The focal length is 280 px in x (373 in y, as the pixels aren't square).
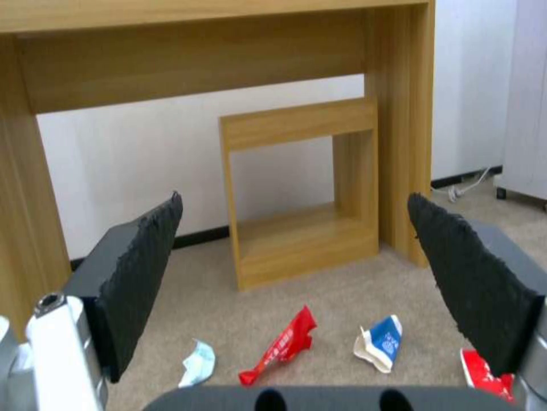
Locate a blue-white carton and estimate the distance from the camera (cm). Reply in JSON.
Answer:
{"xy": [379, 342], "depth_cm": 69.0}

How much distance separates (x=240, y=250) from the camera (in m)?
1.098

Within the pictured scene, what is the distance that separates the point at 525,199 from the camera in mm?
1451

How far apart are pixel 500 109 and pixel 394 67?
1.278 m

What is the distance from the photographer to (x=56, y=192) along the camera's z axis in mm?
1281

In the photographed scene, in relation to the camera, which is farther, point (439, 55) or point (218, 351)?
point (439, 55)

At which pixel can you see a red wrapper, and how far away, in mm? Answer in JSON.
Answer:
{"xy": [282, 345], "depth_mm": 695}

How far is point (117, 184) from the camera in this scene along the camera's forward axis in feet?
4.376

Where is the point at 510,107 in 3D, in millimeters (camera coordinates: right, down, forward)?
(1197, -374, 1386)

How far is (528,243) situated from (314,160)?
956 mm

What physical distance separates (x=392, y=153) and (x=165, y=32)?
0.938 metres

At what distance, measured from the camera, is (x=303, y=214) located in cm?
135.7

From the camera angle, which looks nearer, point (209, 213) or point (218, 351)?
point (218, 351)

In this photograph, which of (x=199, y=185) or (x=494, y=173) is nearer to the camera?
(x=199, y=185)

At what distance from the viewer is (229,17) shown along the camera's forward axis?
75.8 centimetres

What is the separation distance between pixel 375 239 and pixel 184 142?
0.964m

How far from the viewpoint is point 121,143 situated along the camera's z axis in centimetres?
131.2

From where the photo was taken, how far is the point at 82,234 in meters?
1.330

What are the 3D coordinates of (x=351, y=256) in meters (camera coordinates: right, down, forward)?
(0.308, 0.154, 1.116)
